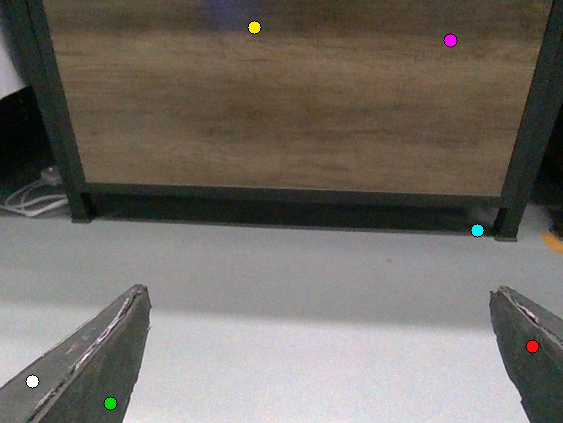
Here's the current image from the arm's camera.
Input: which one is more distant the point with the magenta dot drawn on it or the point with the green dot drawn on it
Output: The point with the magenta dot drawn on it
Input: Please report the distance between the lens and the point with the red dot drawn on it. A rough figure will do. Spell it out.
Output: Eighty-five millimetres
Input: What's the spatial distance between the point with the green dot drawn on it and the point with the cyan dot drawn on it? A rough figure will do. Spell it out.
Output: One thousand eighty-nine millimetres
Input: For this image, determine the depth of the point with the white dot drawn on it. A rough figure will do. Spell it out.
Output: Sixty-nine millimetres
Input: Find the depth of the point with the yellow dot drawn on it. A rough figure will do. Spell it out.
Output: Eight hundred twelve millimetres
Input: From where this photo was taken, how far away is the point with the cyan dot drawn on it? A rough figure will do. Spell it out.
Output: One thousand thirty-nine millimetres
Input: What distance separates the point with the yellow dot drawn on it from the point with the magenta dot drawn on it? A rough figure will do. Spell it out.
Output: Three hundred seventy-eight millimetres
